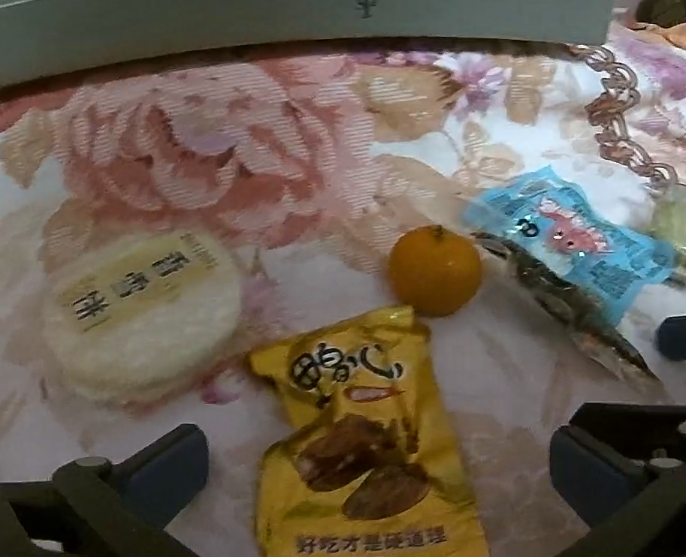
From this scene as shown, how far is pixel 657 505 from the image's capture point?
7.3 cm

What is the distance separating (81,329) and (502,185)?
0.647ft

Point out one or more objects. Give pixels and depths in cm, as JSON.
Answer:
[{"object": "yellow snack packet", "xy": [370, 460], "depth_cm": 15.6}]

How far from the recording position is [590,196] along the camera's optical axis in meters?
0.288

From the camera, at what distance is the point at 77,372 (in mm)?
159

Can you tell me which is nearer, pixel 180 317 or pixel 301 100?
pixel 180 317

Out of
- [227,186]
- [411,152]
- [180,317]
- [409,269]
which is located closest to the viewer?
[180,317]

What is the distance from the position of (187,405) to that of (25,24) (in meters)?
0.169

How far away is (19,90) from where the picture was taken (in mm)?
212

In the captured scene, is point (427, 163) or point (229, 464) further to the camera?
point (427, 163)

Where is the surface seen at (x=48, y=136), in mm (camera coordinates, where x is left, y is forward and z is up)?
(130, 217, 63)

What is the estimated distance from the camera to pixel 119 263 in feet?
0.618

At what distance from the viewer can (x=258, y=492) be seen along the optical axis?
0.480 feet

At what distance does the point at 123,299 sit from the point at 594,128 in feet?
1.011

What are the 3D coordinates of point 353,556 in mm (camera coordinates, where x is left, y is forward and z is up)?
(-2, 135, -73)

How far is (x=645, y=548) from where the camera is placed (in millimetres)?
63

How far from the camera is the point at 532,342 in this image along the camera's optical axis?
0.202 metres

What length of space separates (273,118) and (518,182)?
0.398ft
